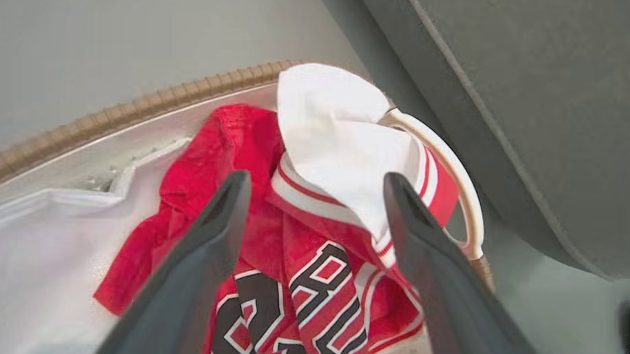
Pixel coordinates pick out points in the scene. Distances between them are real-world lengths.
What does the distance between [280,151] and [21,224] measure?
5.76 inches

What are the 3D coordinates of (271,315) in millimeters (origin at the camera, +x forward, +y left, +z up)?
(209, 27, -86)

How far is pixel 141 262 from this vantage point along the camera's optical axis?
0.215 meters

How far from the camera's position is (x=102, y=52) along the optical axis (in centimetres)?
29.1

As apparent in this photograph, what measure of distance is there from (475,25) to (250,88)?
0.195 m

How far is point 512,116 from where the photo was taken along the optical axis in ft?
0.962

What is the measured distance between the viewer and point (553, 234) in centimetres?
35.8

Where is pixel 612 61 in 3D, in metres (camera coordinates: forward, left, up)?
(0.227, -0.207, 0.081)

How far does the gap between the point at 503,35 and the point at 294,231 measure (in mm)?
225

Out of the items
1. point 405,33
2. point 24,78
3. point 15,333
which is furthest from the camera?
point 405,33

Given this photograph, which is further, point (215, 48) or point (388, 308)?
point (215, 48)

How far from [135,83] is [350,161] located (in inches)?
9.06

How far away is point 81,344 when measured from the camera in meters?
0.203

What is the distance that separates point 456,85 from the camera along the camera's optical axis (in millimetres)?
314

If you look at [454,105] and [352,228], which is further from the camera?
[454,105]

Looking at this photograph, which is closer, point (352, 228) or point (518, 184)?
point (352, 228)

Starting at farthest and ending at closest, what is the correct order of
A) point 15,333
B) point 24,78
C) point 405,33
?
point 405,33
point 24,78
point 15,333

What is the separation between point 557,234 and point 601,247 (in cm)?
3.8

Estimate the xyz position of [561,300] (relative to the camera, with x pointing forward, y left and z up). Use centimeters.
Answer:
(48.8, -35.8, -17.9)

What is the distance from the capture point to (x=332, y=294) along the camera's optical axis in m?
0.200

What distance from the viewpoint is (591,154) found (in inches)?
10.72

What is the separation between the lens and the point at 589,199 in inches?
11.75

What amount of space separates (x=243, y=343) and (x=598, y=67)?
308 mm
